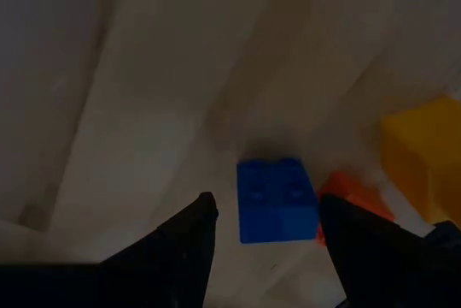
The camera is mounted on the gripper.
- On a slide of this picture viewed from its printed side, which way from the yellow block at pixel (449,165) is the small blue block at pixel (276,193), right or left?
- left
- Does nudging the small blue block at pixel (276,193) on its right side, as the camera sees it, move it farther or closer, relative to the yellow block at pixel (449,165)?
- farther
